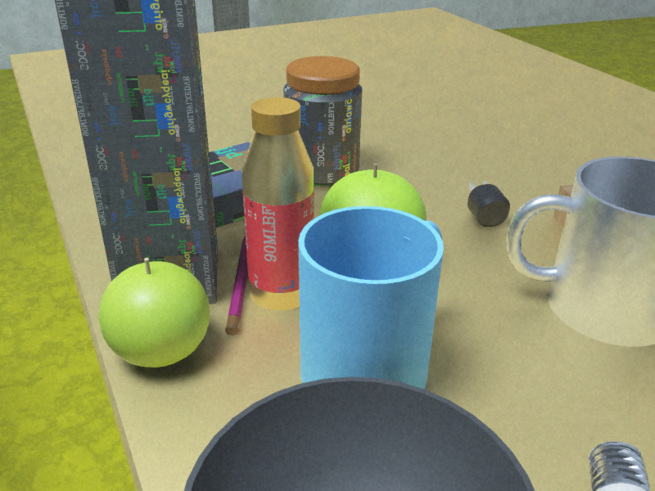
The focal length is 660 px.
Can you tell how far the bottle seen at (276, 202) is from the camera? Report lengths in cm.
Answer: 41.4 centimetres
Guess how far the plug seen at (488, 204) is from the lens. Report lengths in cm.
Answer: 54.2 centimetres
The jar seen at (327, 114) and the mug seen at (368, 310): which of them is farther from the lens?
Answer: The jar
If you stretched a string from the mug seen at (368, 310) straight to the jar seen at (327, 114), how long would it be? Report lengths in cm.
Answer: 28.1 centimetres
Where along the depth axis is the spot at pixel (596, 466), counting from the camera? Report lengths in cm.
Answer: 31.9 centimetres
how far away is the spot at pixel (303, 326) from the camera in this shot
Report lengths in cm.
Answer: 37.3 centimetres
